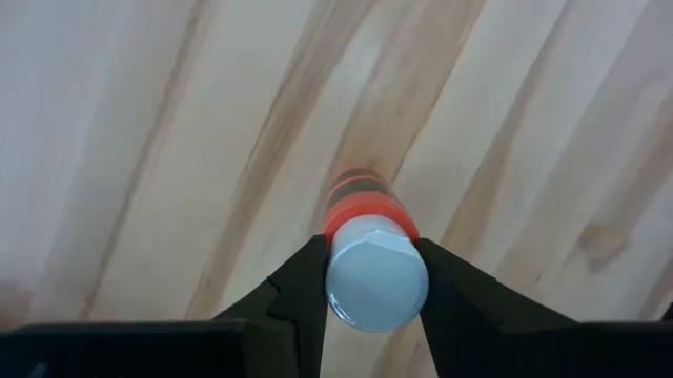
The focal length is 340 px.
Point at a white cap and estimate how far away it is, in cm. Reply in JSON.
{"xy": [376, 272], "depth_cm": 8.7}
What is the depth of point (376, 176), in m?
0.19
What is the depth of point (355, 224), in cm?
10.0
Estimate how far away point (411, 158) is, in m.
0.21
